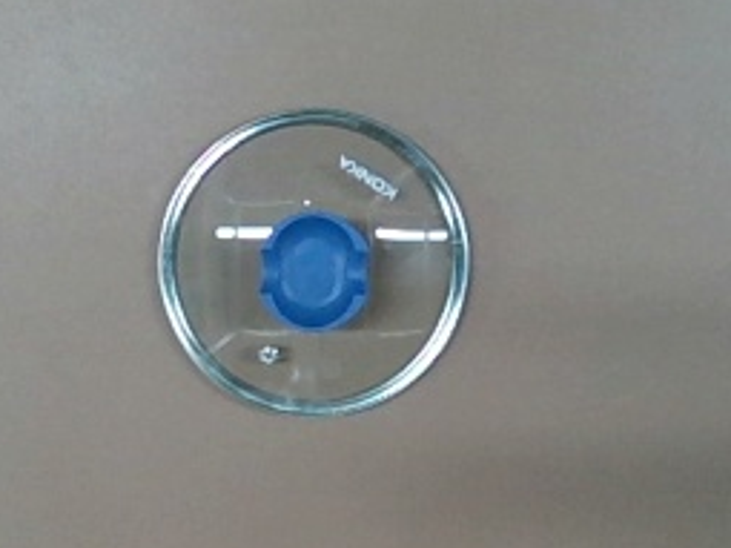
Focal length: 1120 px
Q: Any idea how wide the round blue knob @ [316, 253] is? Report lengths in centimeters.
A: 5.5 cm
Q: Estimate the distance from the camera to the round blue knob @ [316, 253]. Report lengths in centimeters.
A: 57.0 cm
